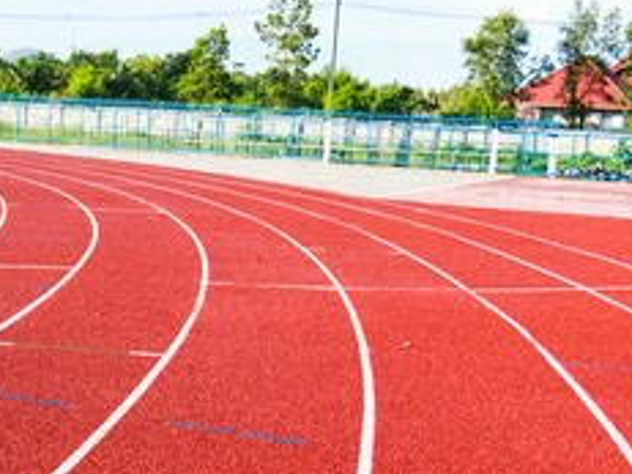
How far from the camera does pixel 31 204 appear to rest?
20148 mm

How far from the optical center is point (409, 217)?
21.1 m

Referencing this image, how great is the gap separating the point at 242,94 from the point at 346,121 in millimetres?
19900

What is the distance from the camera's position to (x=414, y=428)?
6.91m

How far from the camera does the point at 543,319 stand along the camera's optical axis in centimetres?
1110

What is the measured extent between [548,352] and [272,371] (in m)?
2.69

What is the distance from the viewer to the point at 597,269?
49.2ft

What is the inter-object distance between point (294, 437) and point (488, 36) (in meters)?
59.1

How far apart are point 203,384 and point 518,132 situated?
100 ft

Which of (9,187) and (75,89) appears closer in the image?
(9,187)

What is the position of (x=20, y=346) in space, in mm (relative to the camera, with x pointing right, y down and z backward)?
(-2432, 890, -8463)

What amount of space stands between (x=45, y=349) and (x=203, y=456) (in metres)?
2.83

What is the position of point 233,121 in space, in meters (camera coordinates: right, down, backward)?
(-3.15, -4.29, -40.45)

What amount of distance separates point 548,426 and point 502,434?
445mm

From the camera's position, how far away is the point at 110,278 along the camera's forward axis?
40.1ft

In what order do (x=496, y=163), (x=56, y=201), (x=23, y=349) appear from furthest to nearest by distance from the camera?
(x=496, y=163) > (x=56, y=201) > (x=23, y=349)

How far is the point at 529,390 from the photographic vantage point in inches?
320

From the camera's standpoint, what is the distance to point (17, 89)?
60.7 metres

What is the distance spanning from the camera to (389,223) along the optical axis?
1998 centimetres

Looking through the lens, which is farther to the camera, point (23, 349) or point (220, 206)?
point (220, 206)

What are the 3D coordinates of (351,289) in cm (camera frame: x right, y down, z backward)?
(40, 61, -1239)

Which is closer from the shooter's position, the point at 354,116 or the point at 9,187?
the point at 9,187

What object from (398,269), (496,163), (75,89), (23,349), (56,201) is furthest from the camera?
(75,89)
